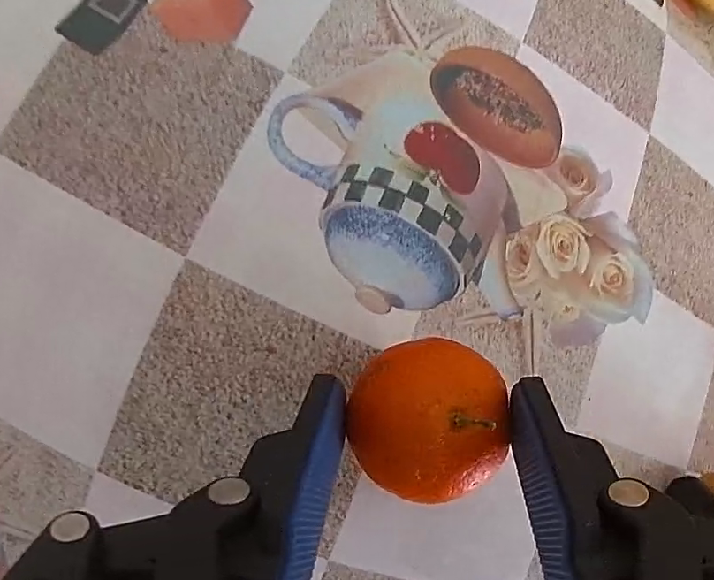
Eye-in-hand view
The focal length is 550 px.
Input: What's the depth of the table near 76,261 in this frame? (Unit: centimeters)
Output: 12.8 centimetres
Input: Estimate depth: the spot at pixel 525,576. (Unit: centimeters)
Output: 15.3 centimetres
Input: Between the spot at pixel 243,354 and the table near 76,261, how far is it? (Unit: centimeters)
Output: 5.0 centimetres
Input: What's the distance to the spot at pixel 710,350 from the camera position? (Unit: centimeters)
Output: 19.0 centimetres
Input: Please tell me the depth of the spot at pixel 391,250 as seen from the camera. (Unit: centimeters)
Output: 15.4 centimetres
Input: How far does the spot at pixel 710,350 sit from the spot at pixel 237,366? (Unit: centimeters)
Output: 18.4 centimetres
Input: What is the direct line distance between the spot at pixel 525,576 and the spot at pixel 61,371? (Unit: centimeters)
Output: 15.0 centimetres
